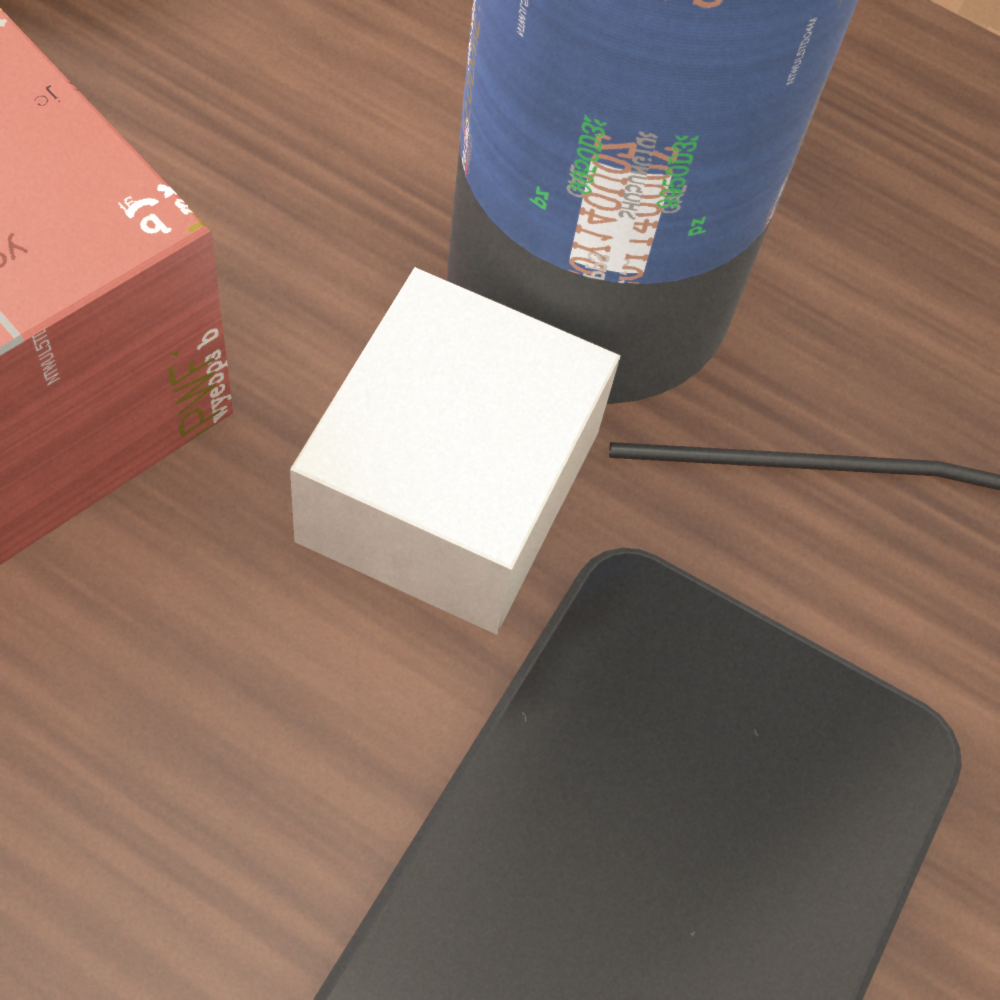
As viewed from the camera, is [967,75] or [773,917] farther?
[967,75]

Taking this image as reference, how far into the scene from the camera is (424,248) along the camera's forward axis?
0.31 metres

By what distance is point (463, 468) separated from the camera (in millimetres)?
257

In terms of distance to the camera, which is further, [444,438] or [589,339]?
[589,339]

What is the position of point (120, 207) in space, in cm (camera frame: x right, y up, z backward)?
(-6.0, 4.7, -24.0)

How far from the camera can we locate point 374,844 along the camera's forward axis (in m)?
0.25

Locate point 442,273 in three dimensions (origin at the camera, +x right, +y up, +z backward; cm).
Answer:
(-1.2, 4.7, -31.1)

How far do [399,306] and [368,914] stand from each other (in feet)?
0.35

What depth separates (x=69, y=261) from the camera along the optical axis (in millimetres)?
234

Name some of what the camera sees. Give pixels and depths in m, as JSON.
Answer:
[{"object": "block", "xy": [451, 448], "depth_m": 0.258}]

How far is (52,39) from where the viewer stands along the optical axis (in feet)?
1.09

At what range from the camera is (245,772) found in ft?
0.84

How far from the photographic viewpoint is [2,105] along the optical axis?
248 mm

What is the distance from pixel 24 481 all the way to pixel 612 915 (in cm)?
12.2

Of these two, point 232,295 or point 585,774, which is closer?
point 585,774

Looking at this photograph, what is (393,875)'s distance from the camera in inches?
9.62

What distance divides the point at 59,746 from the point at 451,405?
0.09 metres

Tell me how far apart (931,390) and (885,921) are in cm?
11.3
